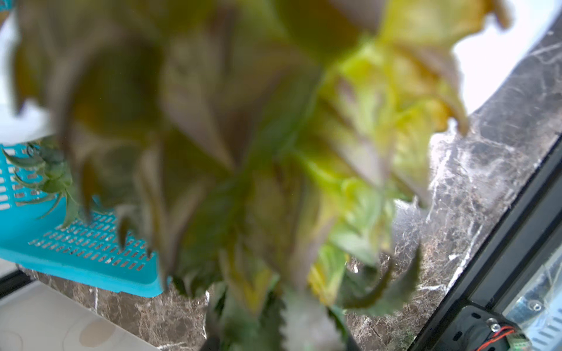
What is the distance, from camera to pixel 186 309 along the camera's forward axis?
13.47 inches

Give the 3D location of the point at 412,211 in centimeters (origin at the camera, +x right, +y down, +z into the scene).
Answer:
(16.5, 4.2, 24.1)

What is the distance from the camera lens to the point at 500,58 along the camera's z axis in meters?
0.19

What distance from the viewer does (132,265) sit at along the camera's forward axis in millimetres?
227

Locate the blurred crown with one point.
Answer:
(243, 152)

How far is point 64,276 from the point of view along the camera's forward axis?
225 mm

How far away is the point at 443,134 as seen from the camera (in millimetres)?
219

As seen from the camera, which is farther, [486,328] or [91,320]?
[91,320]

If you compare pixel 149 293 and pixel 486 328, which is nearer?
pixel 149 293

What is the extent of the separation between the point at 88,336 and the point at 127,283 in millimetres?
380

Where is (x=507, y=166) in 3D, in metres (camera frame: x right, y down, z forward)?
(0.250, -0.009, 0.214)

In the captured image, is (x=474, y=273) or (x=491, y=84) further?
(x=474, y=273)

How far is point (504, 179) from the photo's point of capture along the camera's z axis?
0.712 ft

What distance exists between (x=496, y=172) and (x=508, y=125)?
0.157 feet

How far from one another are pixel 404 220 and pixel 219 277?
261 millimetres

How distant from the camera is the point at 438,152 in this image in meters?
0.22

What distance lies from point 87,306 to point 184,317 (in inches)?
8.72

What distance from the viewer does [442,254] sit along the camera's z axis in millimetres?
245
